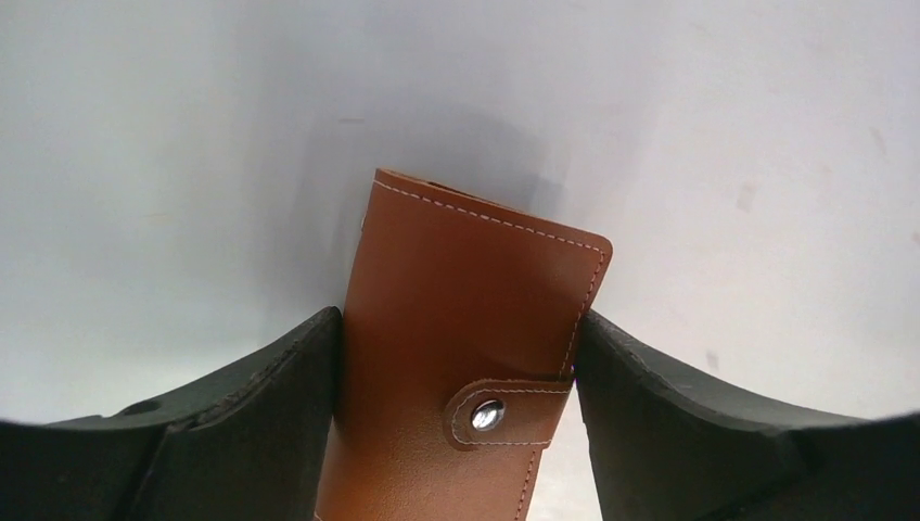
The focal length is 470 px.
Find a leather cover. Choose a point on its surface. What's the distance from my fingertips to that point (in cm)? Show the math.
Where the fingertips would meet: at (457, 318), depth ≈ 14.9 cm
Leather cover: at (474, 284), depth ≈ 11.8 cm
Ahead = object depth - fingertip depth = 11.8 - 14.9 = -3.1 cm
Right of the fingertips ≈ 0.5 cm
Down from the fingertips ≈ -1.2 cm
Distance = √(ahead² + right² + down²) = √((-3.1)² + 0.5² + (-1.2)²) = 3.4 cm
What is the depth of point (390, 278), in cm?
12.1
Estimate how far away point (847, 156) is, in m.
0.19
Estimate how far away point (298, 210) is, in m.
0.14
